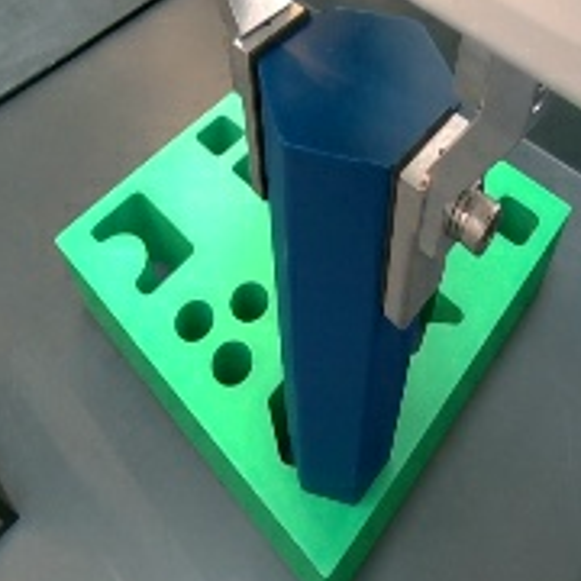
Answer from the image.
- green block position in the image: [153, 324]
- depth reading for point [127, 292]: 0.293 meters
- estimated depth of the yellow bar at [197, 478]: No yellow bar in this image
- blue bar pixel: [350, 275]
